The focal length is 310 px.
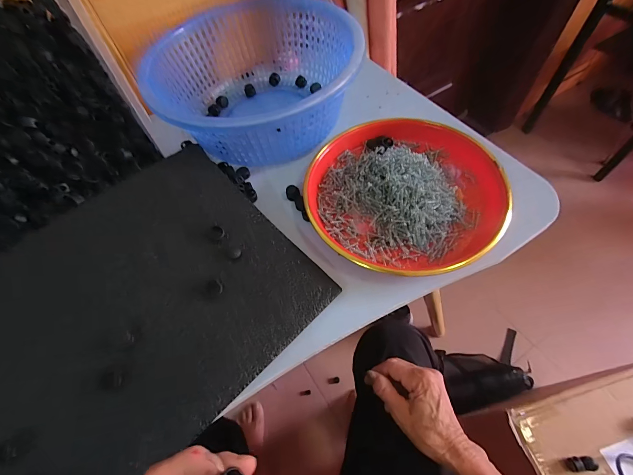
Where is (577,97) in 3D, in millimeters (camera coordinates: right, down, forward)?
(1362, -732, 1613)

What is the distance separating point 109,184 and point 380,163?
0.996 feet

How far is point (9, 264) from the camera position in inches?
11.12

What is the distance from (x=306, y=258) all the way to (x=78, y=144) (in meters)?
0.280

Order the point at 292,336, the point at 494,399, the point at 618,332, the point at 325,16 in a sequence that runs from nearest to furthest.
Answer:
the point at 292,336 < the point at 325,16 < the point at 494,399 < the point at 618,332

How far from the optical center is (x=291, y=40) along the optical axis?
0.483m

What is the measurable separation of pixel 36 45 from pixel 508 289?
120.3 cm

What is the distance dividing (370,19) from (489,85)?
1129mm

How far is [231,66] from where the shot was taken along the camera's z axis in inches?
19.90

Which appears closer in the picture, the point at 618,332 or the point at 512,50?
the point at 618,332

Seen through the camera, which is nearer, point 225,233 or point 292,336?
point 292,336

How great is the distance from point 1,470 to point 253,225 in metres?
0.271

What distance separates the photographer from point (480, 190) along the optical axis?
1.183 ft

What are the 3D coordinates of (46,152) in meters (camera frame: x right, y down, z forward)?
(-0.288, -0.090, 0.330)

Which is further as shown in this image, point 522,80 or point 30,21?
point 522,80

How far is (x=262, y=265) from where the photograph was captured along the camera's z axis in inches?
12.41

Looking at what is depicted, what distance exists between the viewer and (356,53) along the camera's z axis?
0.359 meters

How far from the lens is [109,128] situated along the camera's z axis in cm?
34.9

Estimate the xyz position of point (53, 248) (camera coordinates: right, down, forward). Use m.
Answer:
(-0.251, 0.011, 0.294)

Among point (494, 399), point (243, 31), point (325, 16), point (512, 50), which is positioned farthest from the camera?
point (512, 50)

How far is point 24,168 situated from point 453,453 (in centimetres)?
53.5

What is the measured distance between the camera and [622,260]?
109.7cm

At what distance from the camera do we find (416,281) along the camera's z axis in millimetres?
318
